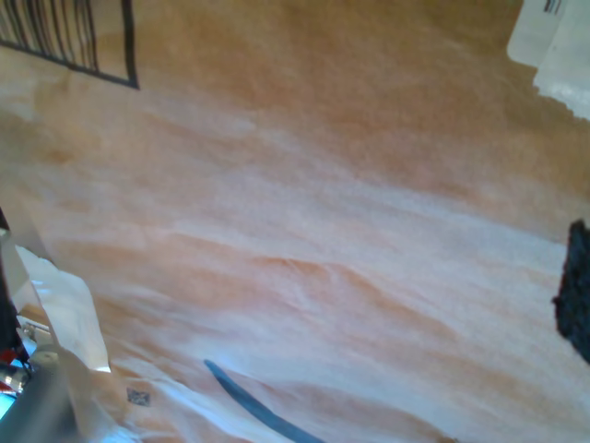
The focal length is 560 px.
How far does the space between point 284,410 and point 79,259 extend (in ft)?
0.527

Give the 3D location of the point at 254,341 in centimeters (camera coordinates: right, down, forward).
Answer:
(-2.2, 6.7, 32.4)

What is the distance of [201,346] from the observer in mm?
351

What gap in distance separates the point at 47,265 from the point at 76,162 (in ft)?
0.348

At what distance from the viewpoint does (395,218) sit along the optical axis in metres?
0.219

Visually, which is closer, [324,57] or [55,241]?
[324,57]

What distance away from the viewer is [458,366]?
27.1cm

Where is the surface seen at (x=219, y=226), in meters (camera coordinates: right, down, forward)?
(-0.034, 0.001, 0.261)

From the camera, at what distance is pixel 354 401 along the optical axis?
328mm

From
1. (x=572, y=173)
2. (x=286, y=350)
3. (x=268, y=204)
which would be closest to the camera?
(x=572, y=173)

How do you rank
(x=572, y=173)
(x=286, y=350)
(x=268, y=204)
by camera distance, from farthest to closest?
(x=286, y=350) → (x=268, y=204) → (x=572, y=173)

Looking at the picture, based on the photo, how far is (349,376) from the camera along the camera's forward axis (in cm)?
31.2

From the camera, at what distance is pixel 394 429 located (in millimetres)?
333

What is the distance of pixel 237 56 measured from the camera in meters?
0.194

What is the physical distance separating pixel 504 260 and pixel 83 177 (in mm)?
197

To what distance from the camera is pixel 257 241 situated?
0.848 feet

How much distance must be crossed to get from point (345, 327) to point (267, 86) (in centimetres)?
13.5

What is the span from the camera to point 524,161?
0.182 metres

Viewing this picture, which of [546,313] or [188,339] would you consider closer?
[546,313]

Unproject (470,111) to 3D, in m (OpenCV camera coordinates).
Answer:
(0.056, -0.036, 0.177)

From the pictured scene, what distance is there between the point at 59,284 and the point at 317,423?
18.8cm

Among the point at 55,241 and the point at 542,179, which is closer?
the point at 542,179

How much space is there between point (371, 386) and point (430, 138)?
17.0cm
